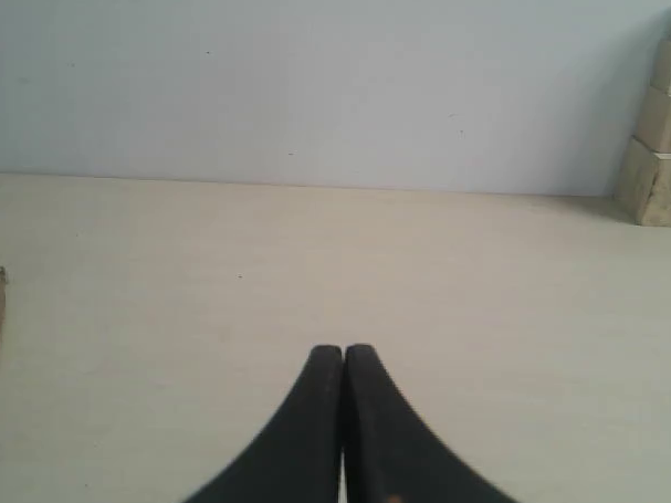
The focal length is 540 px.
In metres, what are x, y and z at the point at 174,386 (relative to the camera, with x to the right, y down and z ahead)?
(-0.113, 0.094, 0.388)

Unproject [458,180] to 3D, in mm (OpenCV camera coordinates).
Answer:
(152, -88, 670)

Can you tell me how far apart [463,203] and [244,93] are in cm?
29.1

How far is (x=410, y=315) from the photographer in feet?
1.506

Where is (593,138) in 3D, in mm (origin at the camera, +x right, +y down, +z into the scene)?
(298, -131, 629)

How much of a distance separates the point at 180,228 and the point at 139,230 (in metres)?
0.042

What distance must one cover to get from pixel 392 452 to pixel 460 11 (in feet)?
1.921

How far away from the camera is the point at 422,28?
0.585 metres

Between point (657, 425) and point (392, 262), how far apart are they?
251mm

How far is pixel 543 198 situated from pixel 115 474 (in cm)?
54.7

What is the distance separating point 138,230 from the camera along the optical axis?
58.0 centimetres

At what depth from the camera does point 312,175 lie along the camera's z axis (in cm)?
68.5

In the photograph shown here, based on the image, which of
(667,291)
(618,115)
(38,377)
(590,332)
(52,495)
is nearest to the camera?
(52,495)

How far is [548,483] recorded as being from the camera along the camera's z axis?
1.062ft

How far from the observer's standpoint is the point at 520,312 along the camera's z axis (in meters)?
0.465

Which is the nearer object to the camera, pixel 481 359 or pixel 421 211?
pixel 481 359

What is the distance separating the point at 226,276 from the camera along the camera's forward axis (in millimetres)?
506

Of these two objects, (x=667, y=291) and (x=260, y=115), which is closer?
(x=667, y=291)

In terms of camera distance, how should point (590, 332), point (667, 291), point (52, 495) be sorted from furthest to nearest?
point (667, 291) > point (590, 332) > point (52, 495)

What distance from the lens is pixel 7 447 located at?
34.4cm

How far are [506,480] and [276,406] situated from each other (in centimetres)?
15.0

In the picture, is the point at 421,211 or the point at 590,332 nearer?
the point at 590,332

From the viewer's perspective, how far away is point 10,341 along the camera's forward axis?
427 mm
